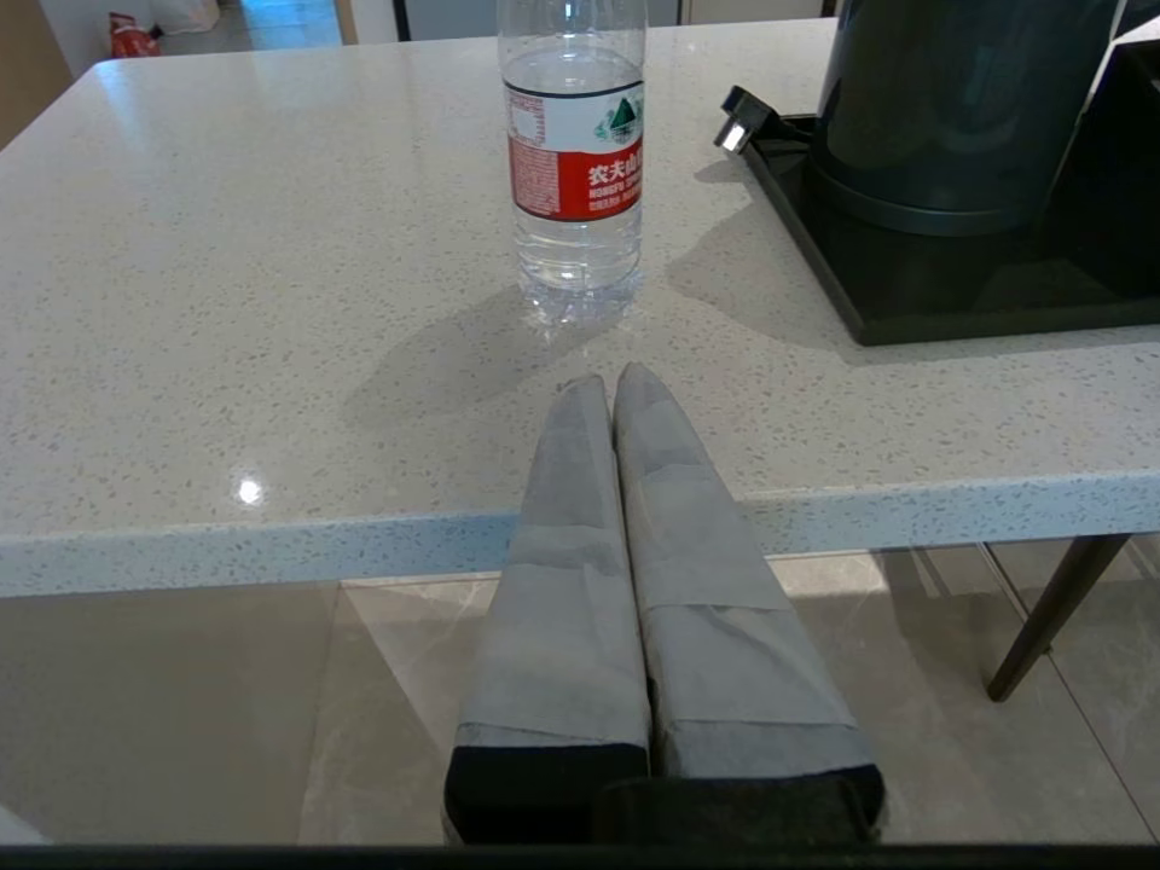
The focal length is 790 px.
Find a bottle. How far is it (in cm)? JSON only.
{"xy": [570, 40], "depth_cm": 31.7}
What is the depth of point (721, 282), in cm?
43.5
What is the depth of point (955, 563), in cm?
137.2
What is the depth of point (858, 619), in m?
1.319
